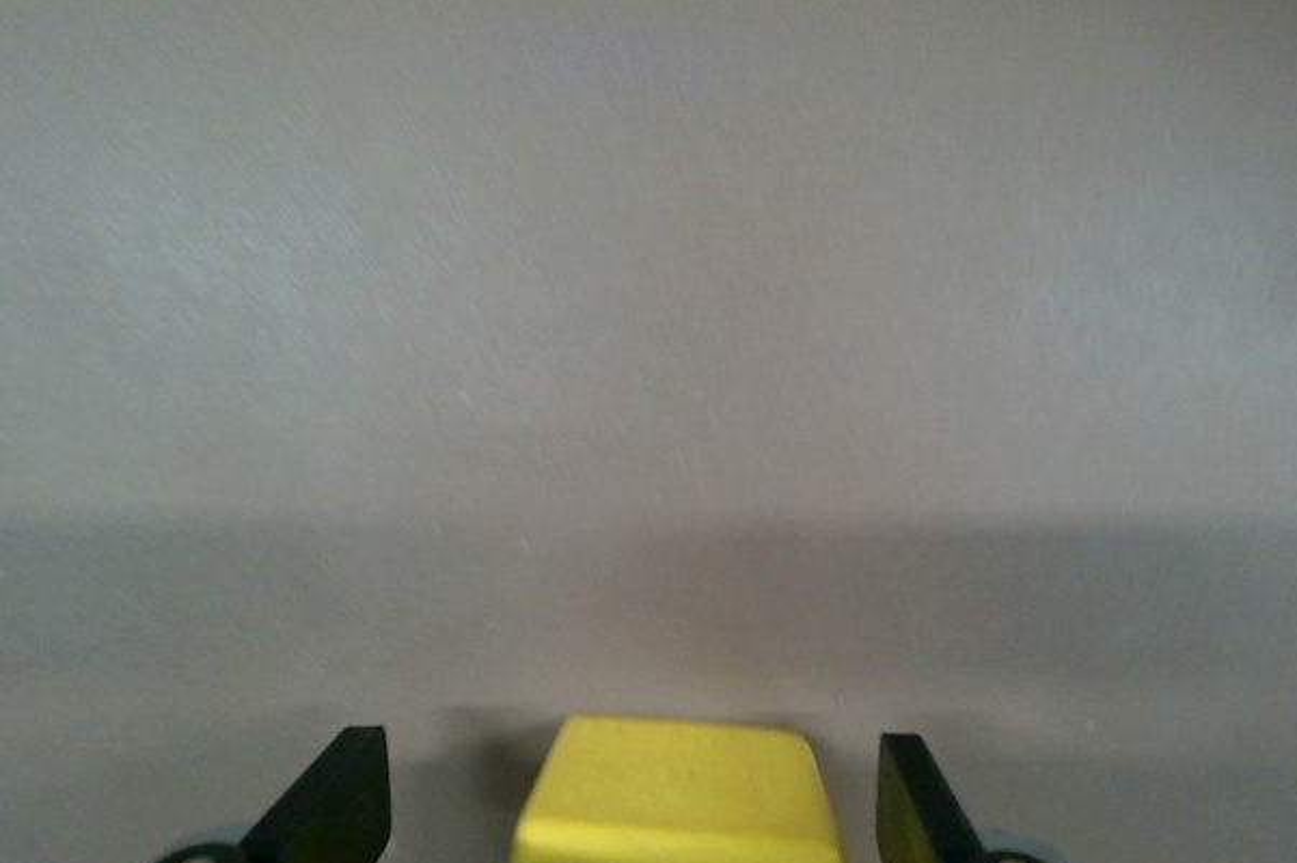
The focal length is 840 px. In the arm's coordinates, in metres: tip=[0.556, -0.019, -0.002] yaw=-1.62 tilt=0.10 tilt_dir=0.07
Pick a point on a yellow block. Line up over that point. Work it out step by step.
Yellow block: at (674, 844)
Where the gripper would land: (641, 753)
Offset right in the image ≈ 0.008 m
Offset up in the image ≈ 0.002 m
Image right, in the arm's axes = (cos(yaw), sin(yaw)) = (cos(-1.62), sin(-1.62)) = (-0.049, -0.999)
Image up, in the arm's axes = (-sin(yaw), cos(yaw)) = (0.999, -0.049)
Move = offset right × image right + offset up × image up = 0.008 × (-0.049, -0.999) + 0.002 × (0.999, -0.049) = (0.002, -0.008) m
Goal = tip + move = (0.556, -0.019) + (0.002, -0.008) = (0.558, -0.027) m
Length of the move = √(0.002² + (-0.008)²) = 0.008 m
Already lined up (within 0.02 m)? 0.008 < 0.02, so yes
